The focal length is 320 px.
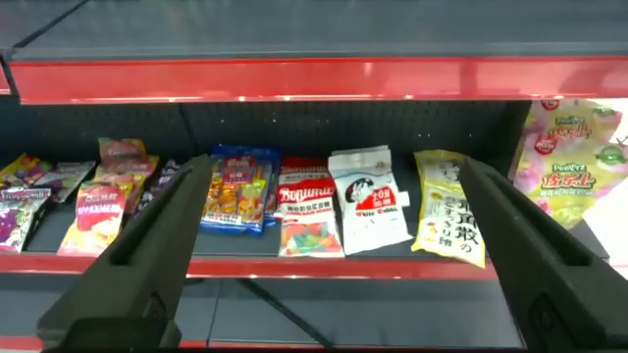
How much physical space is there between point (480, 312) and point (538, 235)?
100.0 cm

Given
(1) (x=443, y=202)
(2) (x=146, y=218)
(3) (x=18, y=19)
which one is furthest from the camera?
(1) (x=443, y=202)

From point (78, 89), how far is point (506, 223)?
0.375 metres

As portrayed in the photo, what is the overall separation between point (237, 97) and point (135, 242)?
249mm

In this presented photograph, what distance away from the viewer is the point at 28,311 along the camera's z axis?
941 mm

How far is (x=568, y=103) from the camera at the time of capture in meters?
0.633

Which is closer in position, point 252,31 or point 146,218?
point 146,218

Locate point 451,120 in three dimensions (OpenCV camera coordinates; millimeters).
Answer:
(315, -145, 726)

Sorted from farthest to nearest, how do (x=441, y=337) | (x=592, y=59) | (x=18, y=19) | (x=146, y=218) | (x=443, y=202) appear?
(x=441, y=337) → (x=443, y=202) → (x=18, y=19) → (x=592, y=59) → (x=146, y=218)

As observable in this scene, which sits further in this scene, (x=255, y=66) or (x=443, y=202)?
(x=443, y=202)

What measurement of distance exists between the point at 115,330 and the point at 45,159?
101.4cm

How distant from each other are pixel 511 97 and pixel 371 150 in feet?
1.406

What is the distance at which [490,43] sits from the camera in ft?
0.985

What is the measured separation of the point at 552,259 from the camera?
0.258ft

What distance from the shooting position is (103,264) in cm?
7.7

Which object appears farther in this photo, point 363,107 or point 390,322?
point 390,322

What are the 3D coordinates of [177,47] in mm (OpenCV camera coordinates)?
(-133, -133, 311)

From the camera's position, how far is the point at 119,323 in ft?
0.202

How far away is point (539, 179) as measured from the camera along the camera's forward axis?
58.0cm

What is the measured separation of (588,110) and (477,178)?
2.420 feet

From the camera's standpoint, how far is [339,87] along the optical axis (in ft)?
1.007

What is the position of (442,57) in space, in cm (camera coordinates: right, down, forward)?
(12.0, -11.8, 29.7)

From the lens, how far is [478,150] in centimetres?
78.9
